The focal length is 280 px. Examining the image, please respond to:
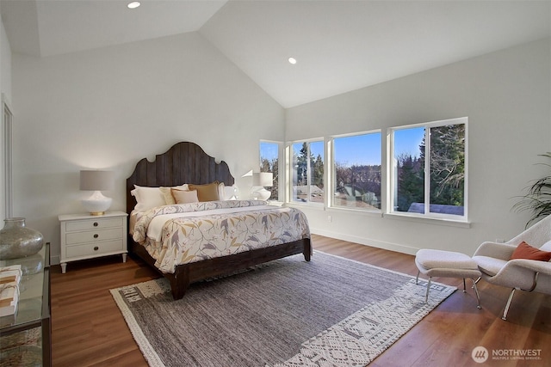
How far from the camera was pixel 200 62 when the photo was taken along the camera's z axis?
4.96 meters

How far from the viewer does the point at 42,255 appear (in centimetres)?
207

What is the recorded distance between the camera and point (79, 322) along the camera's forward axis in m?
2.29

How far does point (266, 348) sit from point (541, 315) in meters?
2.38

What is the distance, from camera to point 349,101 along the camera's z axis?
16.3 ft

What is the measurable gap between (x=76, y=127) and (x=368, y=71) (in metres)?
4.29

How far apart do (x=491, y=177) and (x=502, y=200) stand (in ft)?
0.98

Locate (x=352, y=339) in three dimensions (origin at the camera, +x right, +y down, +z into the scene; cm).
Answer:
(56, 114, 204)

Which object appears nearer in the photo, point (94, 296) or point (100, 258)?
point (94, 296)

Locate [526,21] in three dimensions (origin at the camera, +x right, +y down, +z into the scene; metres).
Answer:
(2.60, -1.69, 2.92)

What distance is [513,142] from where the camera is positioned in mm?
3275

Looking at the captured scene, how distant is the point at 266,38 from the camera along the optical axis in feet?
14.4

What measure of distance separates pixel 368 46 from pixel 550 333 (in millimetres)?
3550

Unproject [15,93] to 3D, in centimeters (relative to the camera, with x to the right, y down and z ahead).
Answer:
(-317, -110, 344)

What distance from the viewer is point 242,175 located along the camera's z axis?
5.61 metres

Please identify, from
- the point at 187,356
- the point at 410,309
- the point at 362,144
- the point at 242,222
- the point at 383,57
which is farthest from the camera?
the point at 362,144

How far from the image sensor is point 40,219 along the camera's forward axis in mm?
3625

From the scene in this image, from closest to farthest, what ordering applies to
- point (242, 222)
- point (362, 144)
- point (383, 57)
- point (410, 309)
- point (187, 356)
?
point (187, 356)
point (410, 309)
point (242, 222)
point (383, 57)
point (362, 144)

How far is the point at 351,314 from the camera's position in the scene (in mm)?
2422

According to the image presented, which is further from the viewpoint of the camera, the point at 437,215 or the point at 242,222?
the point at 437,215

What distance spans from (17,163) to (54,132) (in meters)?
0.55

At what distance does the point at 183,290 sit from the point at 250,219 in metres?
1.01

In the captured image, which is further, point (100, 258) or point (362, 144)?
point (362, 144)
